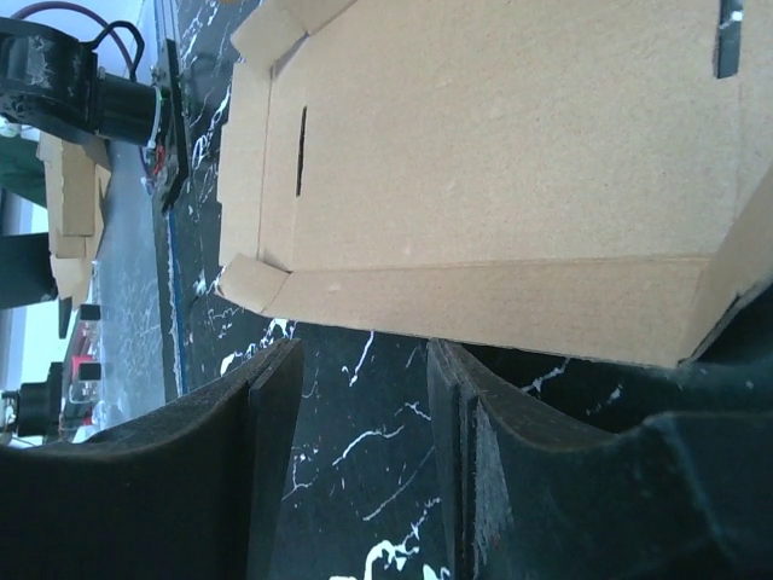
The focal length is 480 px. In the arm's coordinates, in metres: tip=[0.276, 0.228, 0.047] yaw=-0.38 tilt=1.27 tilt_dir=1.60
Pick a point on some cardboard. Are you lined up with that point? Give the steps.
Cardboard: at (524, 174)
Going straight down, the gripper lands at: (434, 352)
Error right in the image ≈ 0.043 m
Error up in the image ≈ 0.051 m
Image right, in the arm's axes = (cos(yaw), sin(yaw)) = (cos(-0.38), sin(-0.38)) = (0.929, -0.371)
Image up, in the arm's axes = (-sin(yaw), cos(yaw)) = (0.371, 0.929)
Move = error right × image right + error up × image up = 0.043 × (0.929, -0.371) + 0.051 × (0.371, 0.929) = (0.059, 0.031) m
New position = tip + move = (0.276, 0.228) + (0.059, 0.031) = (0.335, 0.259) m
Distance to move = √(0.059² + 0.031²) = 0.067 m
Lined up (within 0.02 m)? 0.067 ≥ 0.02, so no
